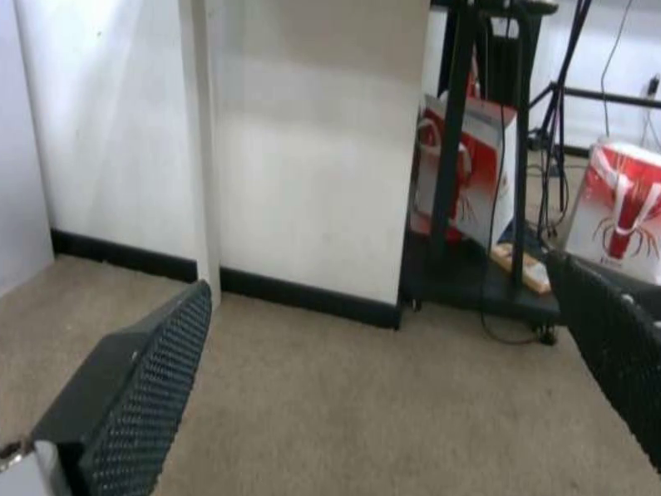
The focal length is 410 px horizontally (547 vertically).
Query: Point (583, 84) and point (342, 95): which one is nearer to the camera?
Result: point (342, 95)
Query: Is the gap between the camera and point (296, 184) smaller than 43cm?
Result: No
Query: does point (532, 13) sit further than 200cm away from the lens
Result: No
